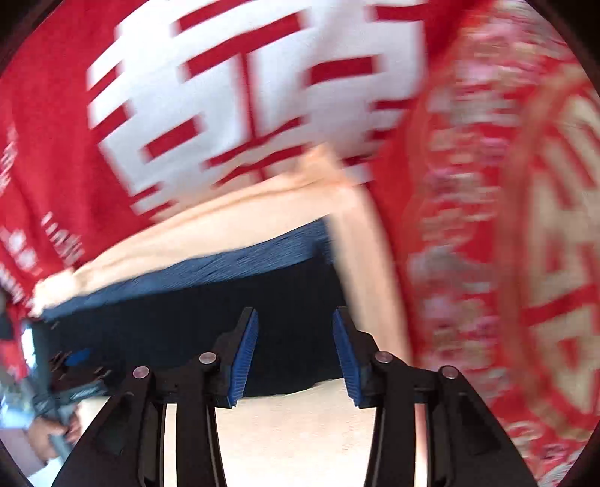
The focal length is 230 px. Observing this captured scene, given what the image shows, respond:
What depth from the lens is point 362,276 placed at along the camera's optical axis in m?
0.216

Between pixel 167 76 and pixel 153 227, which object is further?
pixel 153 227

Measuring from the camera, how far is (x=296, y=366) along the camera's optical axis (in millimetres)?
195

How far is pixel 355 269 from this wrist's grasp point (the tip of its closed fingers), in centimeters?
10.9

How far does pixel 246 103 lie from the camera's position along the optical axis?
156 millimetres

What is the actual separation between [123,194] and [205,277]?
14.4cm

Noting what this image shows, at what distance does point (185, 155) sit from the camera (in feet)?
0.620

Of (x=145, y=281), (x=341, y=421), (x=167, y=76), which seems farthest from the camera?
(x=145, y=281)

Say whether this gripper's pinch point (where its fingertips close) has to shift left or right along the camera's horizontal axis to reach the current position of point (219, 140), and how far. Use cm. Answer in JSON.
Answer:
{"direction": "left", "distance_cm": 6.8}

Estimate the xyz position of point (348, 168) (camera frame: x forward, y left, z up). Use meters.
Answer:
(0.248, -0.063, 0.095)

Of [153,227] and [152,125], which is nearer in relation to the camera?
[152,125]

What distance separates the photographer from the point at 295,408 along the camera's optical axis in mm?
180

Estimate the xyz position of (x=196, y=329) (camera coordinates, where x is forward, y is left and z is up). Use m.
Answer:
(0.226, 0.107, -0.086)

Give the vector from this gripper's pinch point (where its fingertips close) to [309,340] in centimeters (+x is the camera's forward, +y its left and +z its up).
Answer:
(7.2, -1.4, -4.6)

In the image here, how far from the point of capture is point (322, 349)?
0.196 meters

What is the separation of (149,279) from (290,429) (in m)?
0.258

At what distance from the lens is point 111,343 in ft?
0.765

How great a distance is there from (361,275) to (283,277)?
78 mm

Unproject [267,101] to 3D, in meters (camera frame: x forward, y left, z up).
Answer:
(0.157, 0.021, 0.122)

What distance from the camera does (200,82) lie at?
13.1 centimetres

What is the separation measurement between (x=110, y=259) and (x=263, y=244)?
0.281 metres

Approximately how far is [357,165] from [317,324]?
0.592 feet

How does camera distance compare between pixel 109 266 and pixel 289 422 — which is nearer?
pixel 289 422

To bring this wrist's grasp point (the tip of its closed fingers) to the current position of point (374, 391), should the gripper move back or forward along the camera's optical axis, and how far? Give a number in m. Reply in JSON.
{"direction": "back", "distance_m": 0.065}

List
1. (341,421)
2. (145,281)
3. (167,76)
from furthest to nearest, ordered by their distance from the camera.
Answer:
1. (145,281)
2. (341,421)
3. (167,76)

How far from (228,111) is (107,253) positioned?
1.050ft

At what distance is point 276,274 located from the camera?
233 mm
